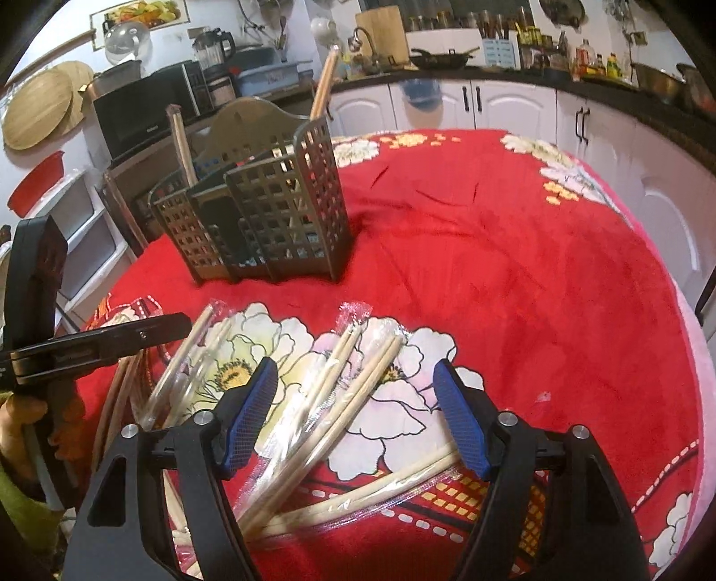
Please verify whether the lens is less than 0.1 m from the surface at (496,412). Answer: yes
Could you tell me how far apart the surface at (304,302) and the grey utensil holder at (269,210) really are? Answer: Roughly 75 mm in a straight line.
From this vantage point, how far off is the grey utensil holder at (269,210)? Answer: Maybe 192 mm.
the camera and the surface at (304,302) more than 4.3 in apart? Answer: yes
